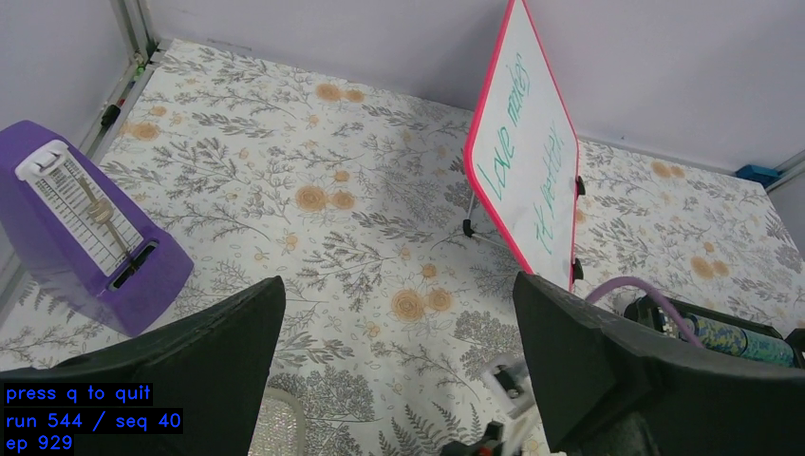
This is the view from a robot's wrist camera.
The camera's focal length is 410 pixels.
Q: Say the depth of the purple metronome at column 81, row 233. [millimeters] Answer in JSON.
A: {"result_mm": 295}
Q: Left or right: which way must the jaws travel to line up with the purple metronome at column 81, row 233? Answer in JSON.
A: {"result": "left"}
